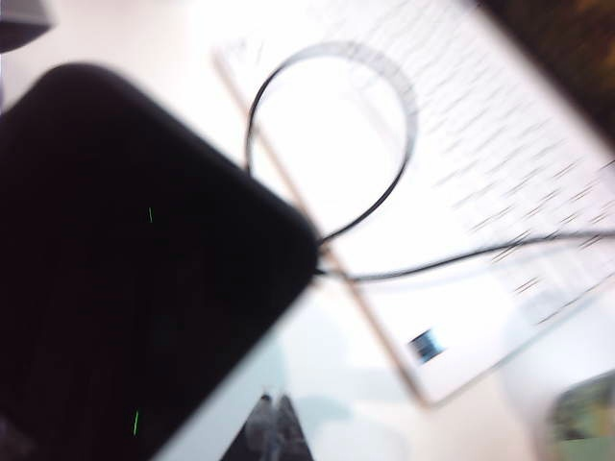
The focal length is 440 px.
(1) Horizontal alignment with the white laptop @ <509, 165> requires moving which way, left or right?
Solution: right
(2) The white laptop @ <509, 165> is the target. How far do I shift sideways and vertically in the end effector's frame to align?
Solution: right: 0.142 metres / down: 0.041 metres
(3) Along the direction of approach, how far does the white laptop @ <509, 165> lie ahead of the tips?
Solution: 0.226 metres
